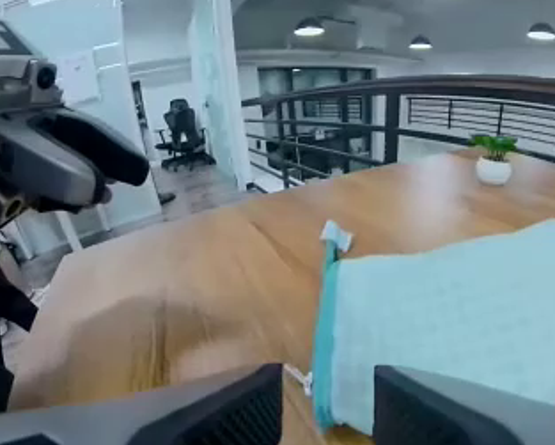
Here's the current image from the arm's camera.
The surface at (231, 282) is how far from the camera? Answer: Estimated at 24.3 cm.
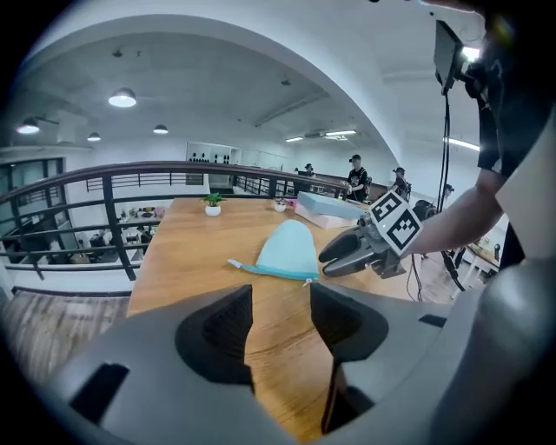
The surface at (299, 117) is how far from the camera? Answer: Estimated at 403.9 cm.
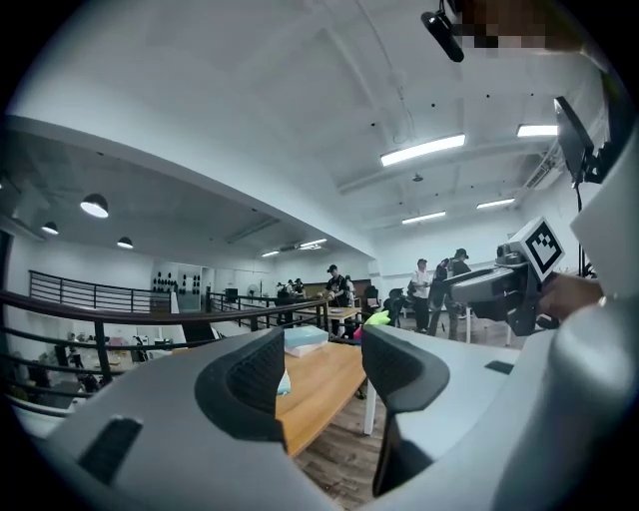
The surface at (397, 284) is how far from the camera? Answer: Estimated at 496.1 cm.
